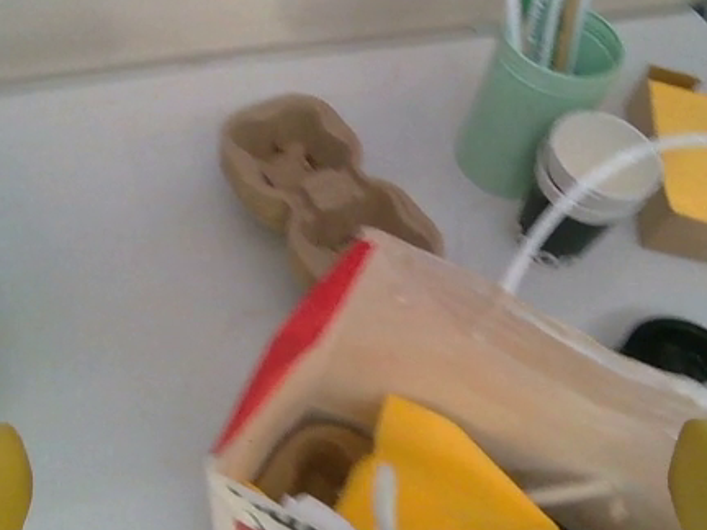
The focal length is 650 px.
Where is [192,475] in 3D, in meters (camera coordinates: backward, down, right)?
(-0.456, 0.146, -0.113)

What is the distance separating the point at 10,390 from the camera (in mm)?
467

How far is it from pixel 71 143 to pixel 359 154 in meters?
0.279

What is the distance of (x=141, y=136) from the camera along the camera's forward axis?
1.999 feet

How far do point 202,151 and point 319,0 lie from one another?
0.227 metres

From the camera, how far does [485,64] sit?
0.734 metres

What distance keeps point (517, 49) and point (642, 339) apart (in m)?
0.258

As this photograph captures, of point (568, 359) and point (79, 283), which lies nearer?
point (568, 359)

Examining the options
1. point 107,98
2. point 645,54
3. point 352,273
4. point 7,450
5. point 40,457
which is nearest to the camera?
point 7,450

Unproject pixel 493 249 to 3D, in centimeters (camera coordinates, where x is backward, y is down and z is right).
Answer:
(-59.5, -1.5, 12.8)

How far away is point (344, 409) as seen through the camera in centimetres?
43.3

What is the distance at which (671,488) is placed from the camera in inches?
3.90

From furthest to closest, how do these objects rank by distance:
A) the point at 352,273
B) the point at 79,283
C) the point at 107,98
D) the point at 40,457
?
1. the point at 107,98
2. the point at 79,283
3. the point at 40,457
4. the point at 352,273

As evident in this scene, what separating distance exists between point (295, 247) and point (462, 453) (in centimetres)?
19.1

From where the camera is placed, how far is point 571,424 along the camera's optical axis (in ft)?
1.046

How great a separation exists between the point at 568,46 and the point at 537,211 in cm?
15.2

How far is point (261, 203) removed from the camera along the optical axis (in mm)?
506

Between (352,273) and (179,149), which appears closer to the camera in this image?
(352,273)

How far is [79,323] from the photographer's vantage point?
502mm

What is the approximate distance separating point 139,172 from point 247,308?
17.4 cm

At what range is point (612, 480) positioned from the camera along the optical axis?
0.333 meters

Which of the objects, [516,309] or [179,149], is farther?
[179,149]

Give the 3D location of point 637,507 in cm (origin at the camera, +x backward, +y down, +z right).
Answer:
(-33.5, 12.2, 14.3)
